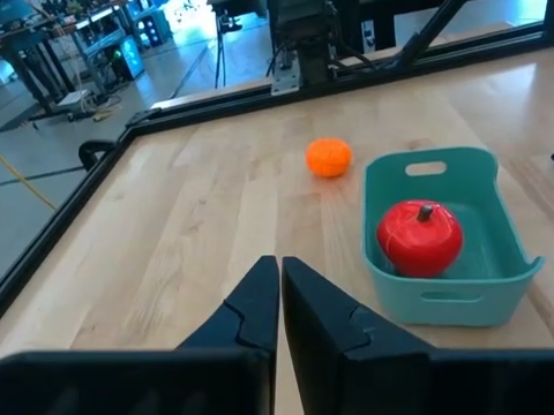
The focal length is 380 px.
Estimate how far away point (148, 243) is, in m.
0.427
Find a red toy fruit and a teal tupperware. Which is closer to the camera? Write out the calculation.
Red toy fruit: pixel (420, 232), depth ≈ 25.9 cm
Teal tupperware: pixel (471, 297), depth ≈ 22.4 cm
Compare the depths: 22.4 < 25.9
Closer to the camera: teal tupperware
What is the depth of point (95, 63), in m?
3.789
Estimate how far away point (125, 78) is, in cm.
408.8
